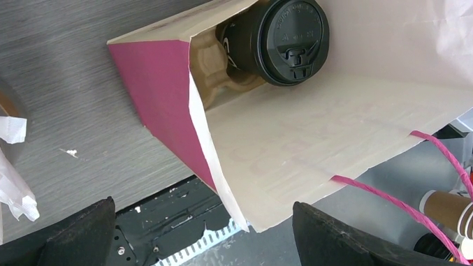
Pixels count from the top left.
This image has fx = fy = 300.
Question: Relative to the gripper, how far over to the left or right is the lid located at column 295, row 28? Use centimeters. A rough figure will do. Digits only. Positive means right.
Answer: 9

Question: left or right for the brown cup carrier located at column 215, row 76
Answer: right

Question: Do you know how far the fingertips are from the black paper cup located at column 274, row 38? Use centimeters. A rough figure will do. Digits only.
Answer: 22

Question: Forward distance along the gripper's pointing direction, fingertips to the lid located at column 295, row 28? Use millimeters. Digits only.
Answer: 220

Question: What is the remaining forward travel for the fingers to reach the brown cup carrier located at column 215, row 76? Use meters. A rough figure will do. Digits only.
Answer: 0.25

